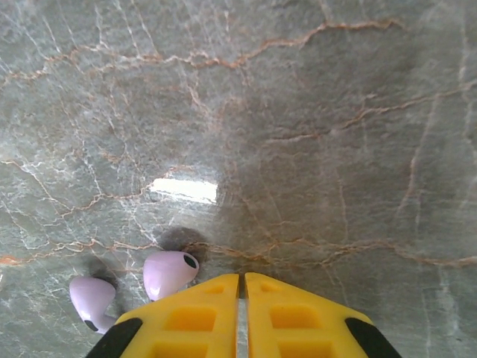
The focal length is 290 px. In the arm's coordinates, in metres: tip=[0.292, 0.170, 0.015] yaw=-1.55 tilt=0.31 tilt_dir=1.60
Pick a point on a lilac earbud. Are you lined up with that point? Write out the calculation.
Lilac earbud: pixel (169, 270)
Going straight down, the gripper lands at: (242, 286)
Error right in the picture ≈ -0.020 m
Error up in the picture ≈ 0.009 m
Picture right, in the arm's axes = (cos(yaw), sin(yaw)) = (cos(-1.55), sin(-1.55)) = (0.021, -1.000)
Picture up, in the arm's axes = (-sin(yaw), cos(yaw)) = (1.000, 0.021)
Move = error right × picture right + error up × picture up = -0.020 × (0.021, -1.000) + 0.009 × (1.000, 0.021) = (0.009, 0.020) m
Goal = tip + move = (0.292, 0.170) + (0.009, 0.020) = (0.301, 0.190) m
Length of the move = √(0.009² + 0.020²) = 0.022 m
Lined up (within 0.02 m)? 0.022 ≥ 0.02, so no
